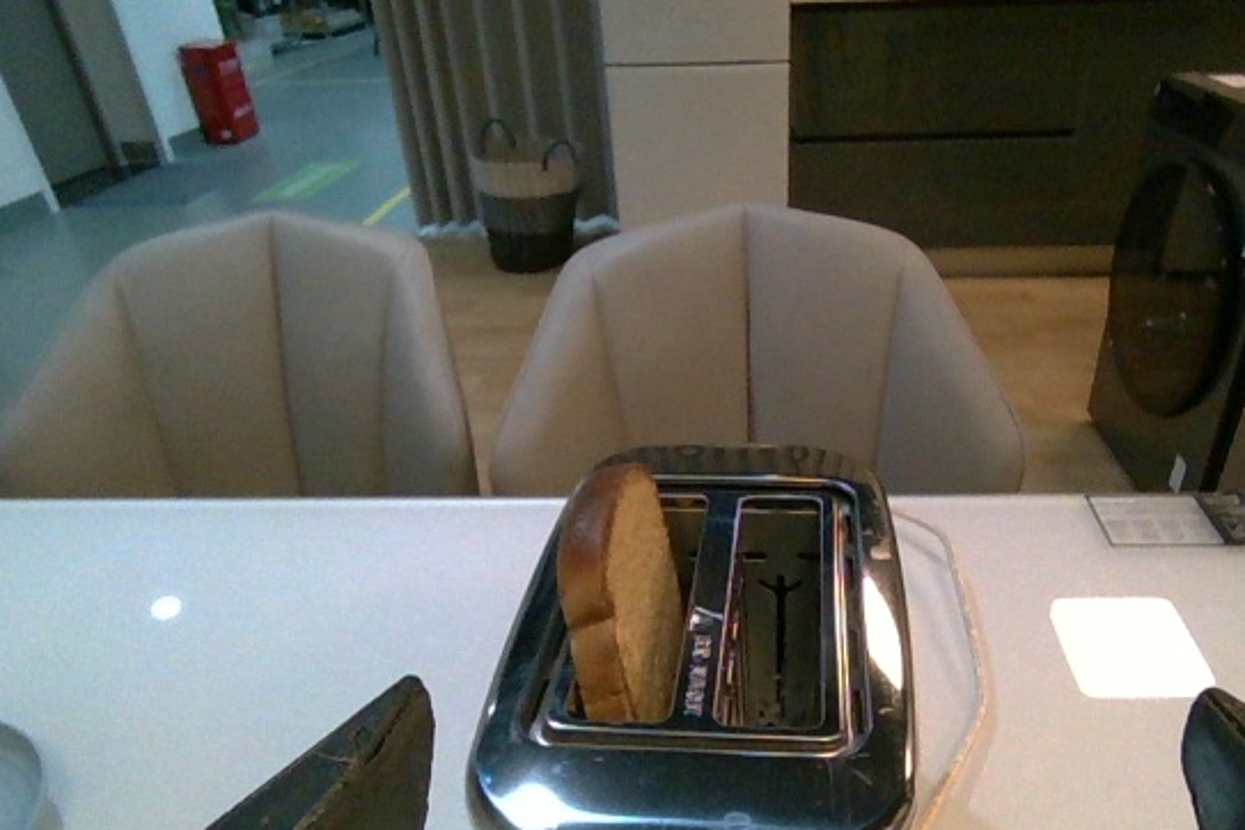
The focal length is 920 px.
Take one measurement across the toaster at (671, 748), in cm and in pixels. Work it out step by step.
Physical span ≈ 14.6 cm
Edges: (475, 748), (915, 748)
Apparent span = 915 - 475 = 440 px
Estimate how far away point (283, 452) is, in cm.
99.0
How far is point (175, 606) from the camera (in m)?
0.68
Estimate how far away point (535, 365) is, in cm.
85.5
